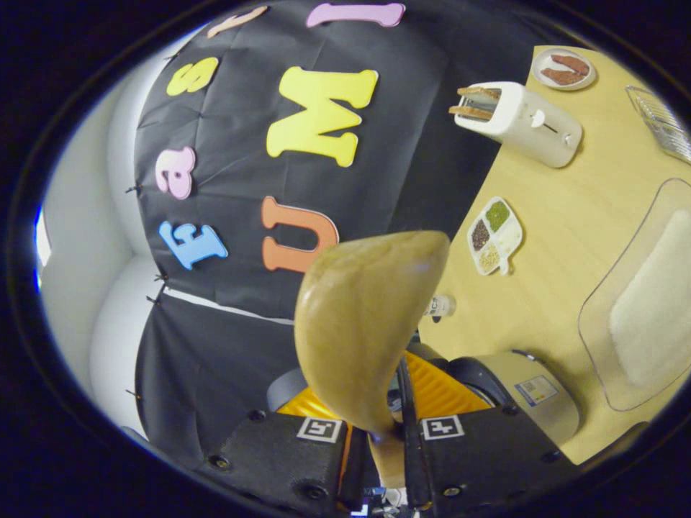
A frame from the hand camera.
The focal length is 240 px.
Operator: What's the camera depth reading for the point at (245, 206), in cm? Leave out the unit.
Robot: 77
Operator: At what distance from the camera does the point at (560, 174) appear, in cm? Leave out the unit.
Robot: 26
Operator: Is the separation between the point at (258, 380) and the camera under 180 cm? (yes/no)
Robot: Yes.
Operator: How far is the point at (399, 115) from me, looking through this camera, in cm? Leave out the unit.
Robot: 52
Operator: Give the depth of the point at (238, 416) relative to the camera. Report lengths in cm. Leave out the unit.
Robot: 82
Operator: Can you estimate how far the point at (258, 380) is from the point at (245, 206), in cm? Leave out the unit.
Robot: 94
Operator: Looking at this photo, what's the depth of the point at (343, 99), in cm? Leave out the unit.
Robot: 52
